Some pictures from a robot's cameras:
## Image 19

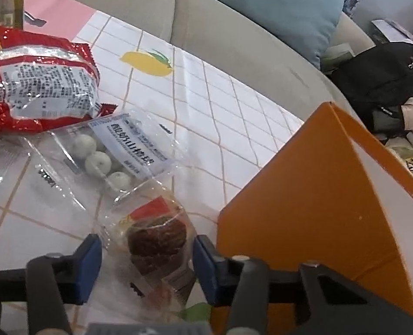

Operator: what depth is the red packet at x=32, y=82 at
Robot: ~16.7 centimeters.
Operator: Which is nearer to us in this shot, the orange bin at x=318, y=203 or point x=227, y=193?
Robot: The orange bin at x=318, y=203.
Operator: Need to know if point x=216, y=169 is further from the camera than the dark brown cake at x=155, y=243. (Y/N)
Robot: Y.
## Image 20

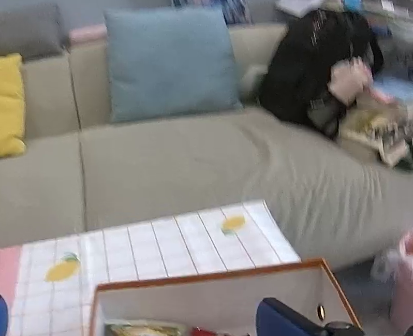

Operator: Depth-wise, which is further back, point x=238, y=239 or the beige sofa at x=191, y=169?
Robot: The beige sofa at x=191, y=169.
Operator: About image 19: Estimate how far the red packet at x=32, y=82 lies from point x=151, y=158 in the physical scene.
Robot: ~9.2 centimeters.
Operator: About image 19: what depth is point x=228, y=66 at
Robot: ~53.0 centimeters.
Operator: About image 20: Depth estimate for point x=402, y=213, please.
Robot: ~97.8 centimeters.
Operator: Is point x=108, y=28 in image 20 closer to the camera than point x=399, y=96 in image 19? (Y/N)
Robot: N.
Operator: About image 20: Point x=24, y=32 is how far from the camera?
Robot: ~128.7 centimeters.
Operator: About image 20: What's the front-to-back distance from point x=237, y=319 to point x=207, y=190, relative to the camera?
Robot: ~37.3 centimeters.
